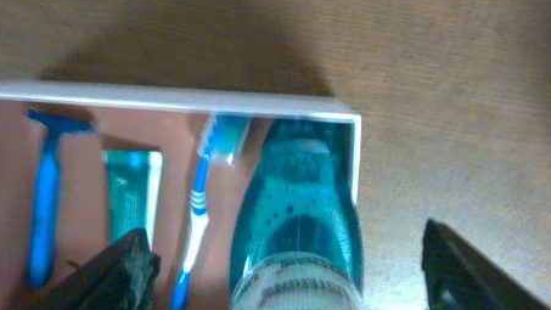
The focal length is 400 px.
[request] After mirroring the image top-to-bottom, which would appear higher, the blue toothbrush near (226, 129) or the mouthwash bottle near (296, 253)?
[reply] the mouthwash bottle
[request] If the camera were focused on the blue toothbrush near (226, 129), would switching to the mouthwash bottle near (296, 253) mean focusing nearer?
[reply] yes
